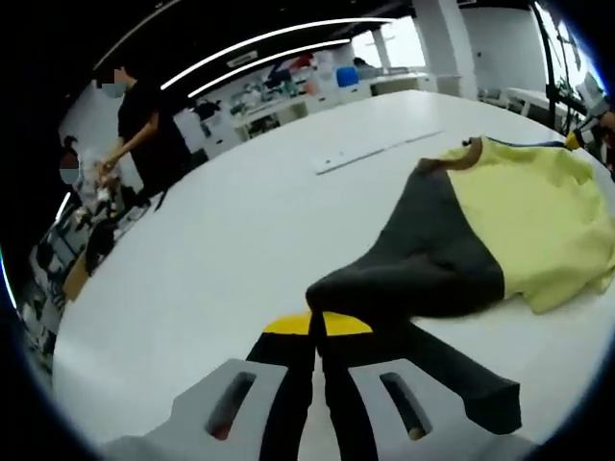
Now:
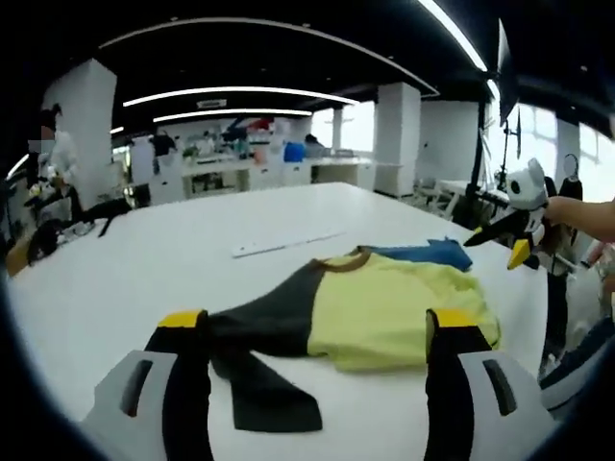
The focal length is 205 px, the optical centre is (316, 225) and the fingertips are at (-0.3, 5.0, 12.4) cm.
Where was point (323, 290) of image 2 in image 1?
[461, 194]
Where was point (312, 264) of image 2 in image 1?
[424, 165]
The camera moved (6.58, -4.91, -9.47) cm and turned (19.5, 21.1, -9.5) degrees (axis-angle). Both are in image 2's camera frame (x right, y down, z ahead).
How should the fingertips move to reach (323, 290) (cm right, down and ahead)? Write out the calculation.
Match in image 1: (461, 194)
Lens distortion: too large to triangulate
Depth ≈ 32.6 cm
Right of the camera ≈ 1.2 cm
Down from the camera ≈ 10.7 cm
From the fingertips = (right, down, depth) − fingertips = (1.2, 10.7, 32.6) − (-0.3, 5.0, 12.4) = (1.5, 5.7, 20.2) cm
Would the fingertips close on that exact spot? no
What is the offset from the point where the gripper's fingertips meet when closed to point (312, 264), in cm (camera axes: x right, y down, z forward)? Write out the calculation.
Match in image 1: (424, 165)
Lens distortion: too large to triangulate
Depth ≈ 39.2 cm
Right of the camera ≈ -0.7 cm
Down from the camera ≈ 7.6 cm
From the fingertips = (right, down, depth) − fingertips = (-0.7, 7.6, 39.2) − (-0.3, 5.0, 12.4) = (-0.4, 2.6, 26.8) cm
Would the fingertips close on that exact spot? no
